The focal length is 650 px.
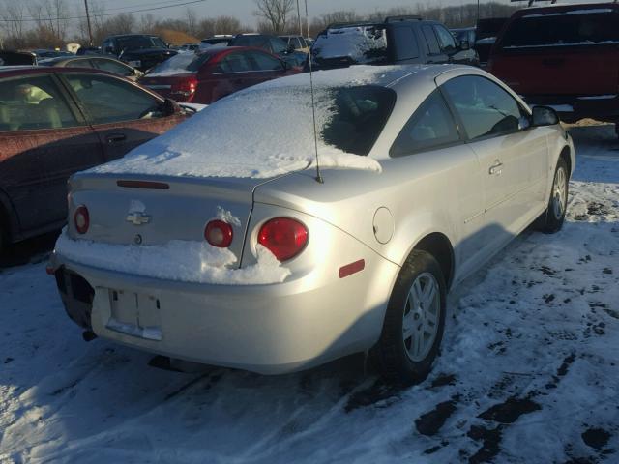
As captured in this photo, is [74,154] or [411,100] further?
[74,154]

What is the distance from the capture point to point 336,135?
3332 millimetres

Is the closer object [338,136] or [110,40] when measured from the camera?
[338,136]

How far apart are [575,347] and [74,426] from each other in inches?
101

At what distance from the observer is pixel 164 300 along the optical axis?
2.72 meters

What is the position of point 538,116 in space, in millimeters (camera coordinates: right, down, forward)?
(1667, -842, 4727)

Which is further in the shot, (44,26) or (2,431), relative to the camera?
(44,26)

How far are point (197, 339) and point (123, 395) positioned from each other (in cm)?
80

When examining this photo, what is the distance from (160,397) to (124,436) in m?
0.36

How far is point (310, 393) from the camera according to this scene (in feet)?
10.5

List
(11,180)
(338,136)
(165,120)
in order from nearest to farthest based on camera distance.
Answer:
(338,136) < (11,180) < (165,120)

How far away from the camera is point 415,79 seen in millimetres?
3725

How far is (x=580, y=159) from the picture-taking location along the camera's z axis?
8.30 metres

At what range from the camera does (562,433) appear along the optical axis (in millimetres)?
2762

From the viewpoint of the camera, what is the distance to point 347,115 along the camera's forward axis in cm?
348

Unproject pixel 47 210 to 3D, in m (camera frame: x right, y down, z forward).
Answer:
(-2.09, -0.17, 5.19)

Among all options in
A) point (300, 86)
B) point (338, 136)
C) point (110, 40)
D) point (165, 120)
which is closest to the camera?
point (338, 136)

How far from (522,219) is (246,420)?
2.59m

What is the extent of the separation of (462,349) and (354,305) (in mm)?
989

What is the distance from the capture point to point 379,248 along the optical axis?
289 centimetres

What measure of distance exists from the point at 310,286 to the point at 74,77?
4.09m

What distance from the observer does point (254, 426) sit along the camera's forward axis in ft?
9.61

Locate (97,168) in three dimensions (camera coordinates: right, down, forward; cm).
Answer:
(-107, -32, 326)
